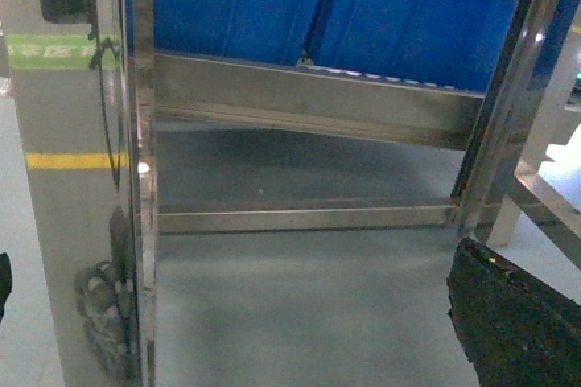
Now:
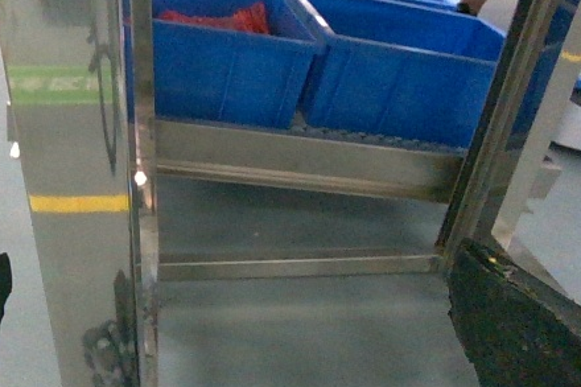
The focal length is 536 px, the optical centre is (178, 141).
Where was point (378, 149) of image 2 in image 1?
[391, 89]
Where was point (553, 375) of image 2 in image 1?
on the gripper
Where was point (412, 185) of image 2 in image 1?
[428, 129]
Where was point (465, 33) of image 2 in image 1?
out of view
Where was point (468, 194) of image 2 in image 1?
[487, 136]
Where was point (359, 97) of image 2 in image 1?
[371, 33]
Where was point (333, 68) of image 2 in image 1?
[344, 0]
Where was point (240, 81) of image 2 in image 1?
[245, 14]
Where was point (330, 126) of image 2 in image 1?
[340, 66]
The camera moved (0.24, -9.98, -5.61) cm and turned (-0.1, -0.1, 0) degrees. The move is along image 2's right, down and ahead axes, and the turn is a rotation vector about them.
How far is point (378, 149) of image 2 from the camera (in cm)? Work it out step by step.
Match in image 1: (391, 89)
Lens distortion: small
Without the rotation = (391, 89) rotated by (0.1, 0.1, 0) degrees = (392, 88)
Disparity in y = 88 - 149 = -61 px
Pixels from centre = 88 - 141 = -53 px
Depth = (focal length * move down - pixels from centre * move ahead) / disparity = (536 * (-9.98) - (-53) * (-5.61)) / (-61) = (-5349.28 - 297.33) / (-61) = -5646.61 / (-61) = 92.6 cm
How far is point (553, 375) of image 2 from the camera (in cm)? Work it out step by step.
Match in image 1: it moves with the camera, so can't triangulate
Depth by eye ≈ 7.4 cm
